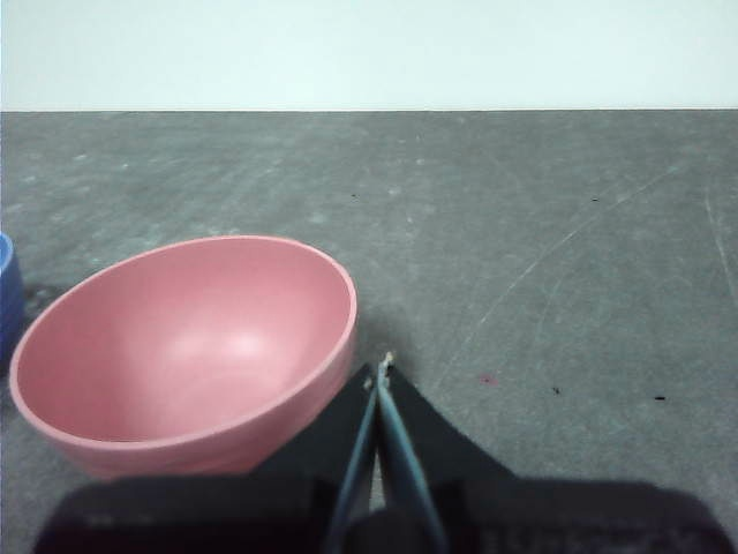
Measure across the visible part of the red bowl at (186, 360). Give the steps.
Actual size: about 14.5 cm
Edge pixels: (12, 362), (352, 349)
Size in pixels = sqrt((352 - 12)^2 + (362 - 349)^2) = 340 px
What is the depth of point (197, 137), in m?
0.68
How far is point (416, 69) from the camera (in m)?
0.72
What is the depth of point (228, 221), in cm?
48.1
